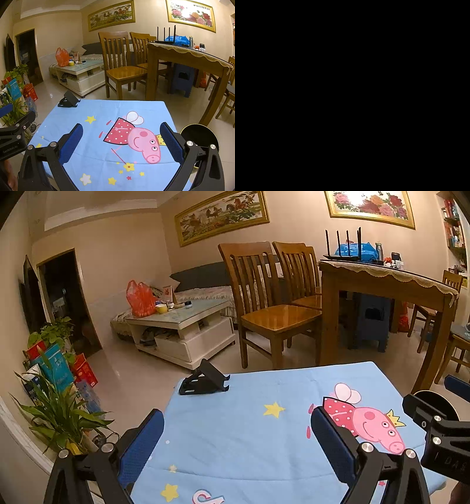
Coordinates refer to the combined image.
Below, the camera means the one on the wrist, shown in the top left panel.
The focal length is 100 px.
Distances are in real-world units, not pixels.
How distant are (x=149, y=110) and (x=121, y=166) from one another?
28.2 cm

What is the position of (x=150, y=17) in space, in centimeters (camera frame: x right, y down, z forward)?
(75.7, -187.1, 161.7)

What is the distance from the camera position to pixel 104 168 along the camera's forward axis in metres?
0.21

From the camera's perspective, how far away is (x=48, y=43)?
2.21 metres

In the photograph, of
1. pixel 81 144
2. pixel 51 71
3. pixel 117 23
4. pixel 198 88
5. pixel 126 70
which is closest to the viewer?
pixel 81 144

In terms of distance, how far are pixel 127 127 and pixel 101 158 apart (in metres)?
0.15

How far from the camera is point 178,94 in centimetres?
135.7

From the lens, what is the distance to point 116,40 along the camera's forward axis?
1.10m

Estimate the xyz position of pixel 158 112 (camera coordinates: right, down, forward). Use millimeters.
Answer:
(189, 79, 407)

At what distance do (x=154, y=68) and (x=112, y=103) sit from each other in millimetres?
564

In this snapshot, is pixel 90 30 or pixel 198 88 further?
pixel 90 30

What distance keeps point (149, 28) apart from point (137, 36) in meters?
1.04

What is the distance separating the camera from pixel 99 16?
2329 mm

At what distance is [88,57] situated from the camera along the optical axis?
2366mm

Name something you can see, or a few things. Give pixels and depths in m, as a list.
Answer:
- wooden dining table (186, 57): 0.571 m
- white coffee table (79, 72): 1.267 m

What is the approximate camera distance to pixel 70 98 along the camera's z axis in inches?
19.38

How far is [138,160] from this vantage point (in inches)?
9.11

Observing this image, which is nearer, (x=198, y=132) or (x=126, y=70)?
(x=198, y=132)
